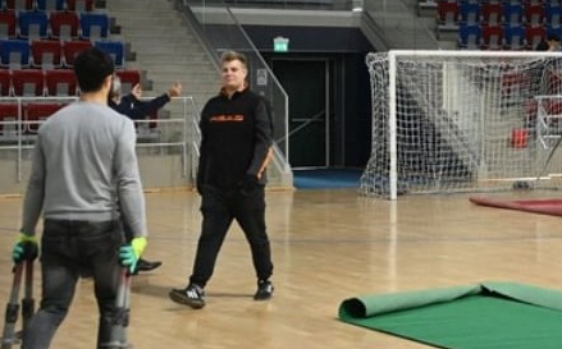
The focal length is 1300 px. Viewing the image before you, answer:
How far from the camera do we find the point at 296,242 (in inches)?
517

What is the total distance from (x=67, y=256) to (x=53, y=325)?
33 cm

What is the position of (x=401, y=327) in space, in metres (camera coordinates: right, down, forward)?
(0.76, 0.97, 8.14)

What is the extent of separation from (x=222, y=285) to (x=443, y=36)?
1646 centimetres

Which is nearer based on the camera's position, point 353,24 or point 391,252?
point 391,252

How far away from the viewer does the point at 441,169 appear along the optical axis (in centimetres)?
1962

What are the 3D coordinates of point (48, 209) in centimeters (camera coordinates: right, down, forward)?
(-107, 16, 607)

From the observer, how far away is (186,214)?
16.1m

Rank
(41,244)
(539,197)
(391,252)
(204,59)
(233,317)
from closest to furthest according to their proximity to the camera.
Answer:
(41,244) < (233,317) < (391,252) < (539,197) < (204,59)

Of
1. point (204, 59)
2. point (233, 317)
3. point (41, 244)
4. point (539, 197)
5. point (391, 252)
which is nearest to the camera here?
point (41, 244)

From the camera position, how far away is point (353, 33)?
24.6 m

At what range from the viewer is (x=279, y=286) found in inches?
397

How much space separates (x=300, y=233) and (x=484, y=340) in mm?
6382

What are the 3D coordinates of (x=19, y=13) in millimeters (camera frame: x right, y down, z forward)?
(-4347, -2691, 22020)

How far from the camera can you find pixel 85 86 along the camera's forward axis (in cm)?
613

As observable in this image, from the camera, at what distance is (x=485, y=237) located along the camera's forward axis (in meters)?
13.3

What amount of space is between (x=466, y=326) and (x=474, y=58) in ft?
45.5

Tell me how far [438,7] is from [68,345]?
19.6 m

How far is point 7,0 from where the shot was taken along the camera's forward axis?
2264 cm

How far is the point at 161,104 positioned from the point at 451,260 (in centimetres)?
289

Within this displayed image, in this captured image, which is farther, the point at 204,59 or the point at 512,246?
the point at 204,59

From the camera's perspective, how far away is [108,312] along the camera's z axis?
6184mm
